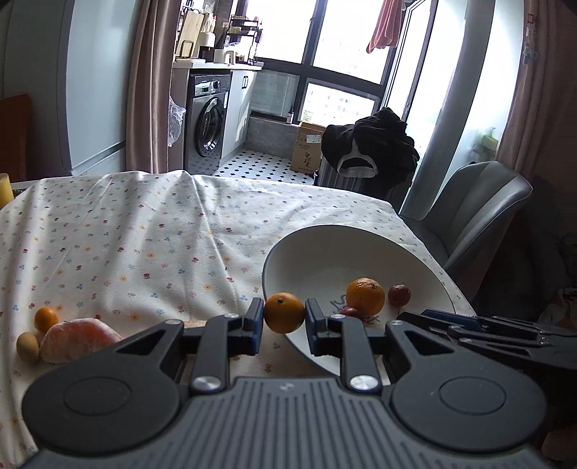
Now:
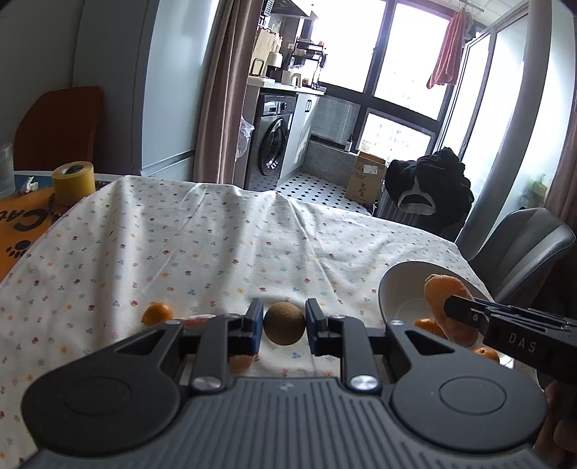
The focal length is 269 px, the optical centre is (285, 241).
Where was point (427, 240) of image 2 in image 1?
[354, 201]
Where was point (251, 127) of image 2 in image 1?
[183, 110]
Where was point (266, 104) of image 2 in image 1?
[197, 85]
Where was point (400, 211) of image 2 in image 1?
[341, 177]
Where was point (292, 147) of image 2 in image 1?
[231, 126]
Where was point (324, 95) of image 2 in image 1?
[262, 69]
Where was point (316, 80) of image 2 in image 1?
[253, 56]
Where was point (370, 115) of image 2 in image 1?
[310, 85]
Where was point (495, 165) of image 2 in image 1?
[439, 122]
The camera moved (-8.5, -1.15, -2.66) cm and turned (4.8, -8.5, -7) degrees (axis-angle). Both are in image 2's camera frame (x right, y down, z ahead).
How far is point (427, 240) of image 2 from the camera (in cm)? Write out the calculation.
In image 1: (354, 201)
Lens distortion: too large to triangulate
Estimated depth ≈ 49.3 cm
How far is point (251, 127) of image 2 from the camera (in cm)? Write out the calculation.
In image 1: (183, 110)
Lens distortion: too large to triangulate
Estimated depth ≈ 136.7 cm
